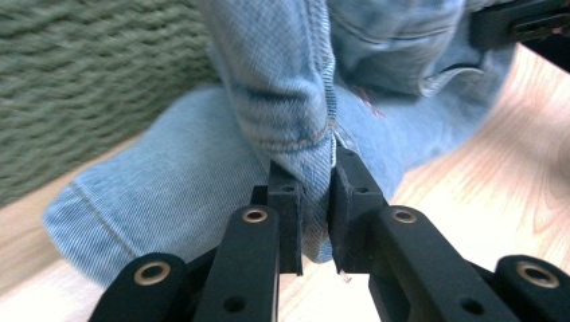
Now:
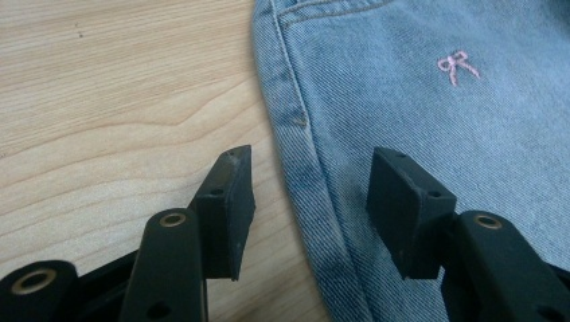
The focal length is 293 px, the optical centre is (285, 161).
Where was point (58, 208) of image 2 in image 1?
out of view
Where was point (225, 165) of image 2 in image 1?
on the gripper
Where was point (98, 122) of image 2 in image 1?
out of view
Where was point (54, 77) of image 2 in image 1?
out of view
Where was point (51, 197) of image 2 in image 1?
out of view
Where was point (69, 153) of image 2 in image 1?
out of view
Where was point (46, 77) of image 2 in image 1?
out of view
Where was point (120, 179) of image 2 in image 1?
out of view
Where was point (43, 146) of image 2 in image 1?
out of view
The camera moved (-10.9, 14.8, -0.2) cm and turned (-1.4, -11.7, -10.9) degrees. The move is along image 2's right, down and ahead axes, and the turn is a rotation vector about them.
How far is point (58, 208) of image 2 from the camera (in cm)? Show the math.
In image 1: out of view, so can't triangulate
Depth by eye ≈ 10.4 cm
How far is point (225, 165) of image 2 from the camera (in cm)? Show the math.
In image 1: it moves with the camera, so can't triangulate
Depth by eye ≈ 8.4 cm
